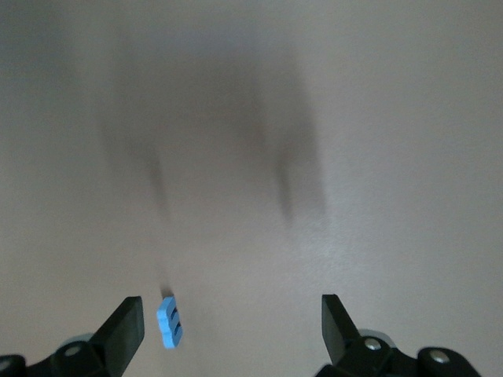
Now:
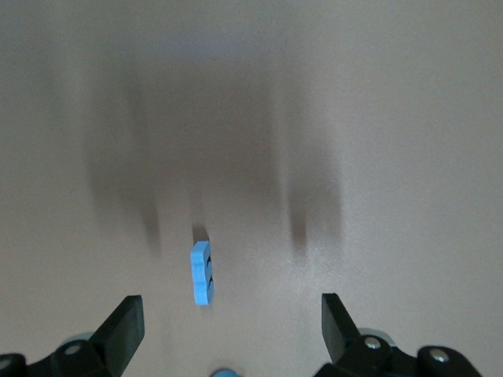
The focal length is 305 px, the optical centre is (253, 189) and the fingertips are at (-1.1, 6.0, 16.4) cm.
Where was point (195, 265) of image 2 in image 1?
[161, 320]
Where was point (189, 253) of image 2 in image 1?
[156, 309]
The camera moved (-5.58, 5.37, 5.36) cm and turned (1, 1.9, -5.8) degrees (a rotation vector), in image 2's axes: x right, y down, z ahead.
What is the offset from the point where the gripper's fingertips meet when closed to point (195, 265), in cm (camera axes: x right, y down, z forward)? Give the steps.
In image 1: (161, 320)
Lens distortion: small
Corrected for the turn = (161, 320) rotated by (-1, -1.9, 5.8) degrees = (136, 317)
Disparity in x = 136 - 195 = -59 px
Pixels from centre = 136 - 253 = -117 px
Depth = (focal length * move right - pixels from centre * move ahead) / disparity = (305 * (-5.58) - (-117) * 5.36) / (-59) = (-1701.9 - (-627.12)) / (-59) = -1074.78 / (-59) = 18.2 cm
Right of the camera = (x - centre x) * depth / focal length = (195 - 253) * 18.2 / 305 = -3.5 cm
Down from the camera = (y - centre y) * depth / focal length = (265 - 189) * 18.2 / 305 = 4.5 cm
From the fingertips = (right, down, depth) - fingertips = (-3.5, 4.5, 18.2) - (-1.1, 6.0, 16.4) = (-2.4, -1.5, 1.8) cm
If I closed now, would that point be between the fingertips? no
